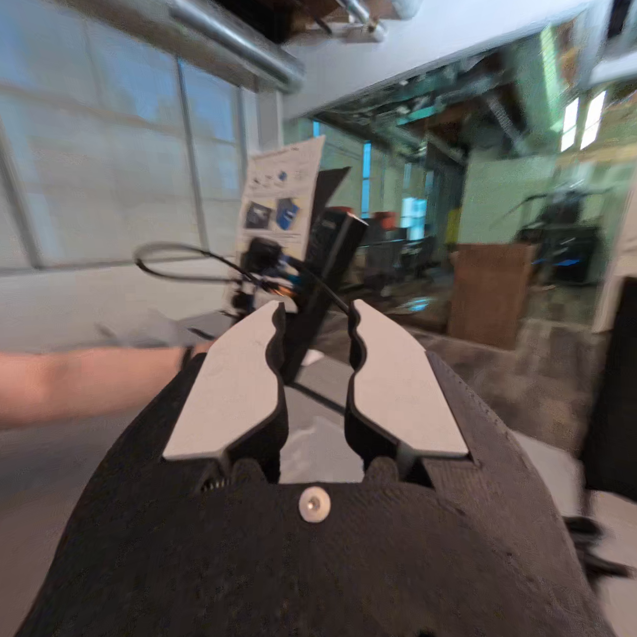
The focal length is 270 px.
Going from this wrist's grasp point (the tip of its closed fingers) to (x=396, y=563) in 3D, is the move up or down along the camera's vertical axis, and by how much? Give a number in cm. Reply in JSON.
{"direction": "down", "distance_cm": 4.7}

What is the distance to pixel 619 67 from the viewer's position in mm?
2387

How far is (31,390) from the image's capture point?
325mm

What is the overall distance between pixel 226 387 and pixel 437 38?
325.4 cm

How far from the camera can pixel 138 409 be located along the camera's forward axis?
56.1cm

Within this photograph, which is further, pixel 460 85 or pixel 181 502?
pixel 460 85

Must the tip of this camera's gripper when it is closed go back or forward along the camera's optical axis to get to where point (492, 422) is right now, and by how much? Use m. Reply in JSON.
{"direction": "back", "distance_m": 0.076}

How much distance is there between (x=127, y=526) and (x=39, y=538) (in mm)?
479

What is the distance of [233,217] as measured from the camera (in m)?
3.606

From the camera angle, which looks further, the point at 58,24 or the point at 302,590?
the point at 58,24

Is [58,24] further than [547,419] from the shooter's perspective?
Yes

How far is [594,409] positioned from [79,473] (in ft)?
2.982

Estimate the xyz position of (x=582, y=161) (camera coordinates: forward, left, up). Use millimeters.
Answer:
(4219, -4167, 2485)

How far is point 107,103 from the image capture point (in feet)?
8.153

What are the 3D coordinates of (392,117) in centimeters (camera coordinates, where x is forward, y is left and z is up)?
(401.7, -111.0, 301.9)

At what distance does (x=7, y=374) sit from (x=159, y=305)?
10.224 ft

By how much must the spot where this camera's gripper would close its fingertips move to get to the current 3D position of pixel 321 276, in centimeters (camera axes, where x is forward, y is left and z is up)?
(8.3, -0.4, 2.9)

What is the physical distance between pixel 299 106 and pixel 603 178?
4726 millimetres

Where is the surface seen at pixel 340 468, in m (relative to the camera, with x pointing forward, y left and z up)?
(0.400, -0.033, -0.225)

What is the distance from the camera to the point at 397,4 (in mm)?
2147

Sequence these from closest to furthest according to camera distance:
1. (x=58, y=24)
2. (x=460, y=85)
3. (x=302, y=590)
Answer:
(x=302, y=590), (x=58, y=24), (x=460, y=85)

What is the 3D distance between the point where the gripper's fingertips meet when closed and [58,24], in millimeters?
3786

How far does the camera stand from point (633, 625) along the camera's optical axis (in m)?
0.259

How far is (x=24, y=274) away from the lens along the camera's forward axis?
225.4cm

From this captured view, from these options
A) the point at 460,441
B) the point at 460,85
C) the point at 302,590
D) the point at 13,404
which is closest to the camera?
the point at 302,590

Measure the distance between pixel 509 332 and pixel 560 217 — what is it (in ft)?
12.988

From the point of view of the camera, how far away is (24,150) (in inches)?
85.61
